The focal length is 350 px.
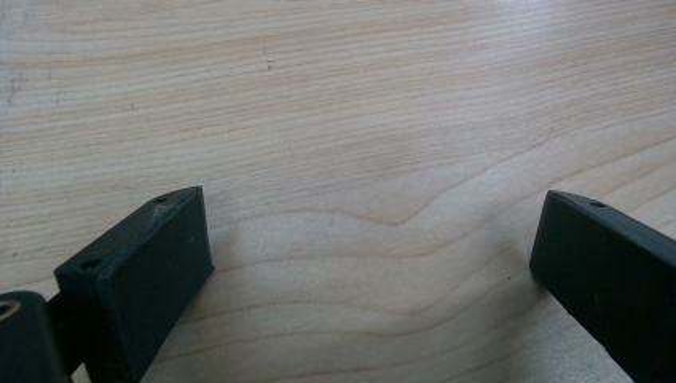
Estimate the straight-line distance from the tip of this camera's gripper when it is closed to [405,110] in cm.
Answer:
3.8

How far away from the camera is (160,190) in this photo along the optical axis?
0.106 m

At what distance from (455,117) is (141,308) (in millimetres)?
105

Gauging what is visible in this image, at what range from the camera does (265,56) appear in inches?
5.11

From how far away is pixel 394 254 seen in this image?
0.321ft

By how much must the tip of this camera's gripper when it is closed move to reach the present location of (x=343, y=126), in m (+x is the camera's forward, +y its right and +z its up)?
(0.003, -0.008, 0.029)

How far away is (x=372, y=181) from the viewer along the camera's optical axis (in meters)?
0.108

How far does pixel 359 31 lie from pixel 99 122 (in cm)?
10.0

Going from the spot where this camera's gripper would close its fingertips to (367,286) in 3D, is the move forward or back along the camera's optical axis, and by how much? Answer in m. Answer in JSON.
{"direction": "back", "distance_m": 0.019}

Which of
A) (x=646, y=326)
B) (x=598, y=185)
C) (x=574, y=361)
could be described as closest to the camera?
(x=646, y=326)

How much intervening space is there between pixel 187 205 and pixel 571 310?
0.088 m

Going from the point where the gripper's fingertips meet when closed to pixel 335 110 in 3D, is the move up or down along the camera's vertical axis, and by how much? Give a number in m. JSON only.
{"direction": "up", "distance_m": 0.035}

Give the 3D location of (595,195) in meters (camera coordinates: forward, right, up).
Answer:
(0.106, 0.079, -0.001)

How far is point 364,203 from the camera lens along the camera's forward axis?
0.105 m

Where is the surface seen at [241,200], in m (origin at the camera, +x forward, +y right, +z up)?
(0.105, -0.029, -0.003)

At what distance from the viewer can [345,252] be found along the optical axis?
0.322 ft

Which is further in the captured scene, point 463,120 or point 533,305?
point 463,120

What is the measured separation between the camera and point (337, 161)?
0.111 m

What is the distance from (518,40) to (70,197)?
16.6 cm

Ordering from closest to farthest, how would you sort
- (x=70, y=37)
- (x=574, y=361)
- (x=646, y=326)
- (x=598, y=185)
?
(x=646, y=326) < (x=574, y=361) < (x=598, y=185) < (x=70, y=37)

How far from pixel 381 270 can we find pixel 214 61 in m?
0.097

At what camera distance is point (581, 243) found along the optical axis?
0.073 meters

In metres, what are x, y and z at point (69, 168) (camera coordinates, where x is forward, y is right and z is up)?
(0.109, -0.086, 0.008)

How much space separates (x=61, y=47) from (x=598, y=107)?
0.200 m

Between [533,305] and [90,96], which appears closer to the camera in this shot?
[533,305]

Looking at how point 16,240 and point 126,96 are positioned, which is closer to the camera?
point 16,240

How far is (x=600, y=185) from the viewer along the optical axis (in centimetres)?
10.7
